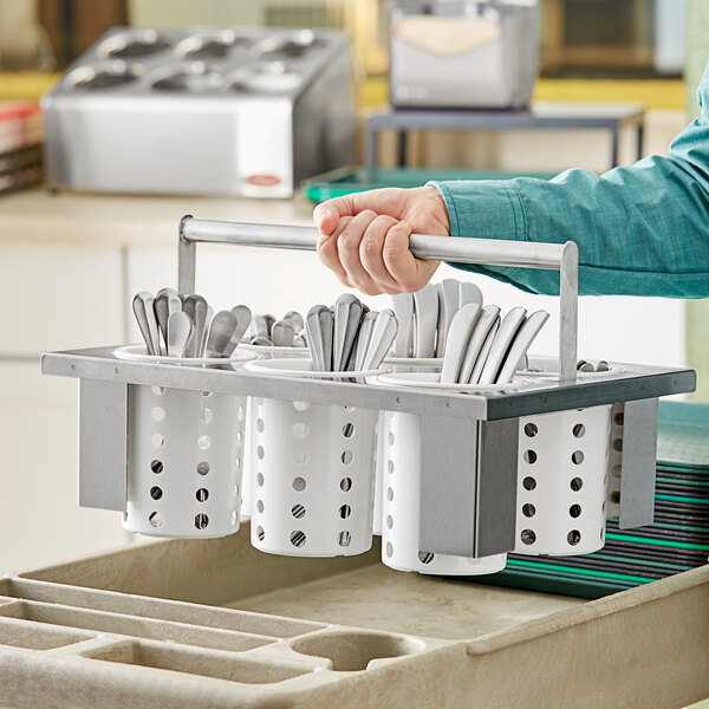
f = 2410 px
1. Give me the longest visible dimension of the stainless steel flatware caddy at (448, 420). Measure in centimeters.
Maybe 46.4 centimeters.
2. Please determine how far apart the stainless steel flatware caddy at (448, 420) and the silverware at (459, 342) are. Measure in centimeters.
Roughly 8.7 centimeters in a straight line.
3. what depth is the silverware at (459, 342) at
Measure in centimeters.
Depth: 181.0 centimeters.
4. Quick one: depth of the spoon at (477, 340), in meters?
Roughly 1.807 meters from the viewpoint.
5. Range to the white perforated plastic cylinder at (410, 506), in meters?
It's about 1.826 meters away.
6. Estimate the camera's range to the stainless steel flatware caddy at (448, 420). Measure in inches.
It's about 68.7 inches away.
